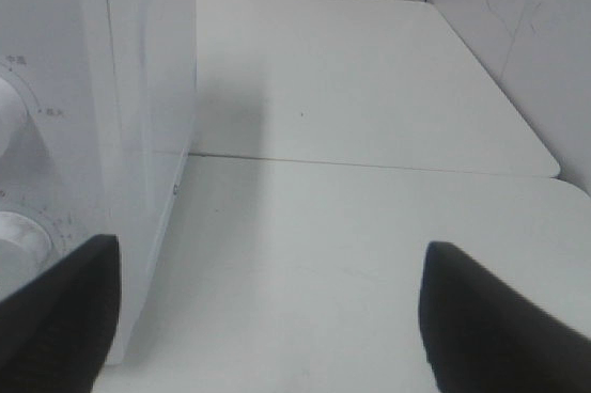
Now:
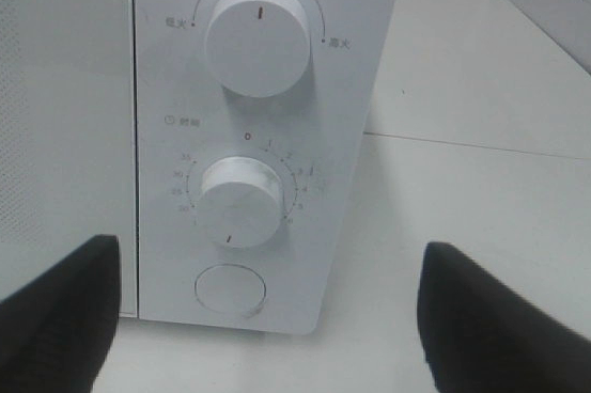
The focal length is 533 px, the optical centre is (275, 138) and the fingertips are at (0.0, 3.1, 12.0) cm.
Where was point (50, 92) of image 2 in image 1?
out of view
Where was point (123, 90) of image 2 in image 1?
out of view
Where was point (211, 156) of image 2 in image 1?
out of view
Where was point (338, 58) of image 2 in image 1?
[58, 124]
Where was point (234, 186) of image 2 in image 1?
out of view
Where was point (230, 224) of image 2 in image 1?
out of view
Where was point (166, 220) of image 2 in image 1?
out of view
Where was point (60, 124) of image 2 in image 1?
out of view
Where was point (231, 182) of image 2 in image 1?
out of view
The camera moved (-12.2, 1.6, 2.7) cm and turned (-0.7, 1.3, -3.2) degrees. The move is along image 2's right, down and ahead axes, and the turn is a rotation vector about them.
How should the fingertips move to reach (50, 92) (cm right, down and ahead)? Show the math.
Same point in image 1: out of view, so can't triangulate
Estimated depth ≈ 21.5 cm
Right of the camera = (x - centre x) · depth / focal length = (50 - 275) · 21.5 / 533 = -9.1 cm
Down from the camera = (y - centre y) · depth / focal length = (92 - 138) · 21.5 / 533 = -1.9 cm
From the fingertips = (right, down, depth) - fingertips = (-9.1, -1.9, 21.5) - (0.0, 3.1, 12.0) = (-9.1, -5.0, 9.5) cm
Is that point where the fingertips would close? no
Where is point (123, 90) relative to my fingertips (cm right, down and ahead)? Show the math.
Same point in image 1: out of view, so can't triangulate
Estimated depth ≈ 21.3 cm
Right of the camera = (x - centre x) · depth / focal length = (123 - 275) · 21.3 / 533 = -6.1 cm
Down from the camera = (y - centre y) · depth / focal length = (90 - 138) · 21.3 / 533 = -1.9 cm
From the fingertips = (right, down, depth) - fingertips = (-6.1, -1.9, 21.3) - (0.0, 3.1, 12.0) = (-6.1, -5.0, 9.3) cm
Is that point where the fingertips would close? no
